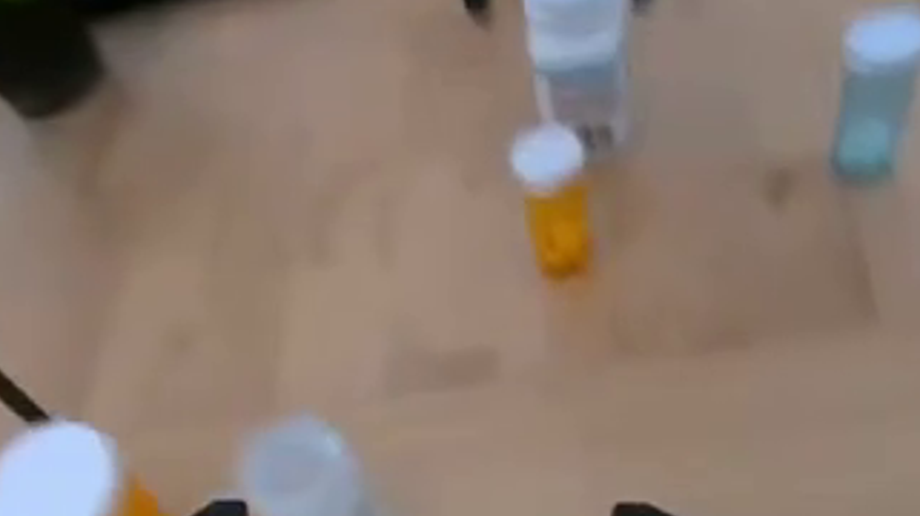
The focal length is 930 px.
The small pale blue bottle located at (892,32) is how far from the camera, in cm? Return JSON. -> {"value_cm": 31.7}
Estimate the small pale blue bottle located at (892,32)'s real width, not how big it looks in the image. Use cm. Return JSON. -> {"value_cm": 2.4}
